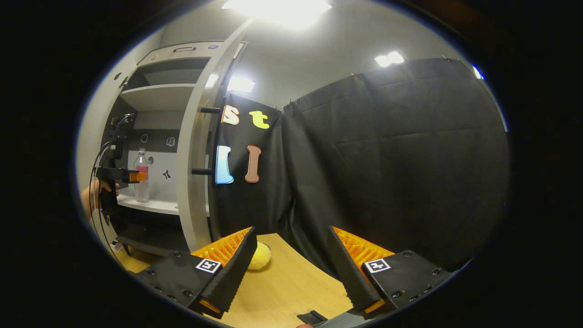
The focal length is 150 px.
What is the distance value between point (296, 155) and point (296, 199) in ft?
1.279

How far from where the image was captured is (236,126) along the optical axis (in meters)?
0.941

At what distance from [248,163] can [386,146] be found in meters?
0.876

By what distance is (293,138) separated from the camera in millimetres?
1163

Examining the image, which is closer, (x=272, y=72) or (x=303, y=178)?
(x=303, y=178)

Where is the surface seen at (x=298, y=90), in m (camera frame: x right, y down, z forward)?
(0.070, -0.909, 1.311)

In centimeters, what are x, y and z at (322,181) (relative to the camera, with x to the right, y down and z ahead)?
(21.1, 10.8, 96.6)

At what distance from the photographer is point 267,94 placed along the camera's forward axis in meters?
1.388

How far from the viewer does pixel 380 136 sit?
67.4cm

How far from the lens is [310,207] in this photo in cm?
97.7

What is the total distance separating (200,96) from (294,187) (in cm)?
100.2

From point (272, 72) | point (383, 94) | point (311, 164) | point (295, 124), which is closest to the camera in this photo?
point (383, 94)

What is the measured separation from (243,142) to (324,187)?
2.171 ft

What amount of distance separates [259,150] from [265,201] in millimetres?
429

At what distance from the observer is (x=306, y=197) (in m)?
1.015

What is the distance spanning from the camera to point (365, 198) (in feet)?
2.384

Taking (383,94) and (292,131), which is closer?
(383,94)

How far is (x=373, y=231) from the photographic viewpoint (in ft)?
2.146

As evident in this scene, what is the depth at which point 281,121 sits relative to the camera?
4.245 ft

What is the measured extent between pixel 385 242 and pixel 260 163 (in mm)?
1031

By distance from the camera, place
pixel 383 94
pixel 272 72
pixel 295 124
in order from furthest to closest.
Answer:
1. pixel 272 72
2. pixel 295 124
3. pixel 383 94

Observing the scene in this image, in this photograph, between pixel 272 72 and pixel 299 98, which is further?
pixel 272 72

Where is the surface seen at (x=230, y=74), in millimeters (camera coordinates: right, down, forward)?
(-203, -354, 352)
